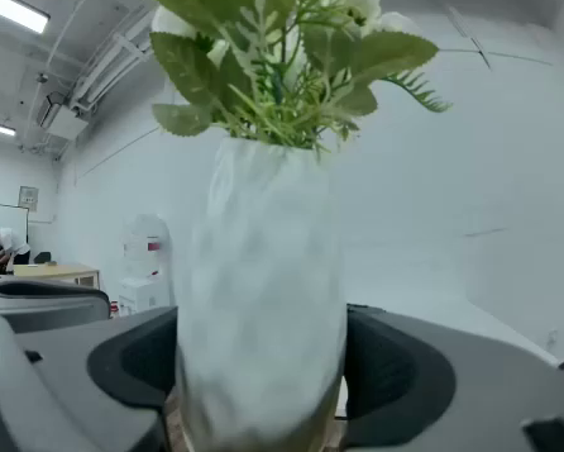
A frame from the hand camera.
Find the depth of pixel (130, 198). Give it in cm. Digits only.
165.3
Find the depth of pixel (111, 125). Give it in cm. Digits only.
198.0
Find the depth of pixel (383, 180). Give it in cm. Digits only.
95.7
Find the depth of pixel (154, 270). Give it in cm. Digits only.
133.7
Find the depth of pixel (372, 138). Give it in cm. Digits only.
97.3
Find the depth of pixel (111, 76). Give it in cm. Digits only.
127.3
